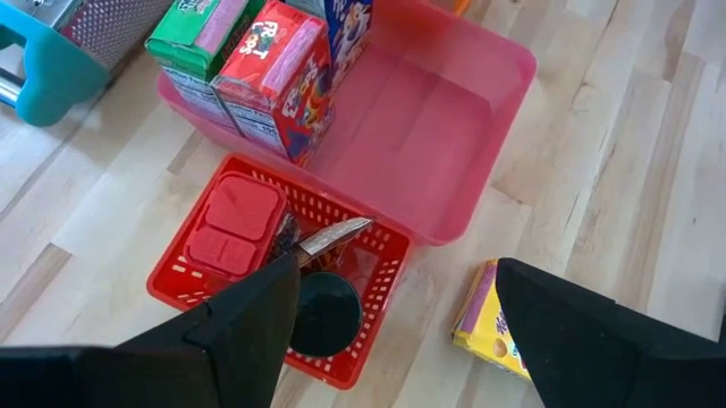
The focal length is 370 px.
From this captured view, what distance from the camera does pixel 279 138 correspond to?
0.246 meters

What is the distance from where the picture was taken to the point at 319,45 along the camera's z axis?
0.234 metres

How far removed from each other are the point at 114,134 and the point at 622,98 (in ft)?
1.623

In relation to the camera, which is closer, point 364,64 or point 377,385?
point 377,385

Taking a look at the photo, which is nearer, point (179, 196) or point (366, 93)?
point (179, 196)

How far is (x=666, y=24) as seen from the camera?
407 mm

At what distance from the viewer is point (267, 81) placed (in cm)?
20.9

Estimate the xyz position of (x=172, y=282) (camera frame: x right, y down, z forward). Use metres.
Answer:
(-0.134, 0.052, 0.253)

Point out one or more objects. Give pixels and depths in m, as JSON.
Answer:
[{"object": "dark round jar", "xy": [323, 312], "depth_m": 0.189}, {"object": "red pack", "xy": [233, 224], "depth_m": 0.226}, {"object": "red basket", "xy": [374, 243], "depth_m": 0.294}, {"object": "brown packet", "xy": [330, 237], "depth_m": 0.211}]

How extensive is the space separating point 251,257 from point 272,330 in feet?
0.477

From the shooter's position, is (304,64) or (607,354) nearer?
(607,354)

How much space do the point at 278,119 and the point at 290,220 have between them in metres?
0.077

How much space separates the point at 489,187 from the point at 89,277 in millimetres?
347

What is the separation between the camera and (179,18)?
216mm

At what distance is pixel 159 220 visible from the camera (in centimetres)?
30.8

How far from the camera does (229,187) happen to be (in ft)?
0.760

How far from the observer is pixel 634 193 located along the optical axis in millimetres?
346

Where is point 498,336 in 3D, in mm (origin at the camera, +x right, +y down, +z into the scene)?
(95, 92, 262)
